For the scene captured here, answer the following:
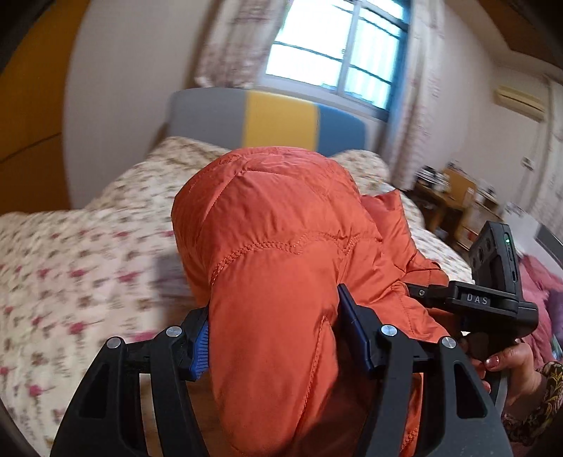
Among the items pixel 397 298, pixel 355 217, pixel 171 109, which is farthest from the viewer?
pixel 171 109

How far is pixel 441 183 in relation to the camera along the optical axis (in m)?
1.517

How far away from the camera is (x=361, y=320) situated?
0.271 ft

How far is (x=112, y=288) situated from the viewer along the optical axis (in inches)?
8.95

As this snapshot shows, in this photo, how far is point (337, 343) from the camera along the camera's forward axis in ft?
0.303

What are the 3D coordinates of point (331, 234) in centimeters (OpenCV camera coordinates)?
(2.9, 0.0, 12.2)

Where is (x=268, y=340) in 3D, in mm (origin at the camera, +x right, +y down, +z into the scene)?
(-5, 41, 77)

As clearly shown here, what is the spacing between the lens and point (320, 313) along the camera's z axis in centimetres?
9.0

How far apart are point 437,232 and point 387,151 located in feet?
3.018

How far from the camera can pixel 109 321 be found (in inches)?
7.32

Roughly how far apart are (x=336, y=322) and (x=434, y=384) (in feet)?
0.187

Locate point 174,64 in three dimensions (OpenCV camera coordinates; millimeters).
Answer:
(-619, -992, 850)

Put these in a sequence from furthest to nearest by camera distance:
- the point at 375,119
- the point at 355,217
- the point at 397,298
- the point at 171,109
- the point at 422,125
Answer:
the point at 375,119 → the point at 422,125 → the point at 171,109 → the point at 355,217 → the point at 397,298

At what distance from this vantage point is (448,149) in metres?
1.610

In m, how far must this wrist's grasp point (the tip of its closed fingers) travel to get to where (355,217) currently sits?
0.072

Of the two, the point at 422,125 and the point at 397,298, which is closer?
the point at 397,298

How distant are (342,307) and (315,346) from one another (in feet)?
0.084

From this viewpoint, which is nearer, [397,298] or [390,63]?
[397,298]

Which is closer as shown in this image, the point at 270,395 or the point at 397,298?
the point at 270,395

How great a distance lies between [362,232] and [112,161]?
1570mm

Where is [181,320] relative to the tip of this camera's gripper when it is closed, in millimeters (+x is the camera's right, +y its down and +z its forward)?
(-119, 67, 95)

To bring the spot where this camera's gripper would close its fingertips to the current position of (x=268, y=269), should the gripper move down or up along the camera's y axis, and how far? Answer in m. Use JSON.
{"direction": "up", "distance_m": 0.020}

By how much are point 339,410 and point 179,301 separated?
0.775 ft

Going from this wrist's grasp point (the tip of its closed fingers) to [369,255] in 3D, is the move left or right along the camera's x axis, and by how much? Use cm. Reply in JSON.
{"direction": "right", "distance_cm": 5.8}

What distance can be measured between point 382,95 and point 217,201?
1990 mm

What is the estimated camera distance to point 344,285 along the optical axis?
10.8cm

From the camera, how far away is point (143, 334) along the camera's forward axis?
192mm
